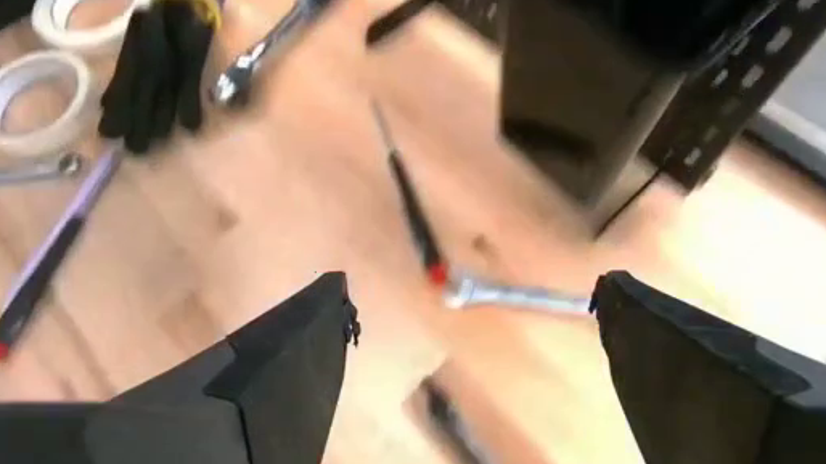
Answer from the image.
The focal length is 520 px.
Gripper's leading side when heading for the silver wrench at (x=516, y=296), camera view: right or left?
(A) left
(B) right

(B) right

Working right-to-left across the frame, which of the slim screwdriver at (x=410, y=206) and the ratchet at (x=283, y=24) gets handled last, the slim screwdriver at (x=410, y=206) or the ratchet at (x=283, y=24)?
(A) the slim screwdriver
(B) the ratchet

(B) the ratchet

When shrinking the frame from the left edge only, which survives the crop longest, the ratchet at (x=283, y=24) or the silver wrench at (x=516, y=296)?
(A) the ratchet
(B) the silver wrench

(B) the silver wrench

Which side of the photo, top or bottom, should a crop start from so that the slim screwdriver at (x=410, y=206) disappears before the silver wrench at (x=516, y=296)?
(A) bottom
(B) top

(B) top

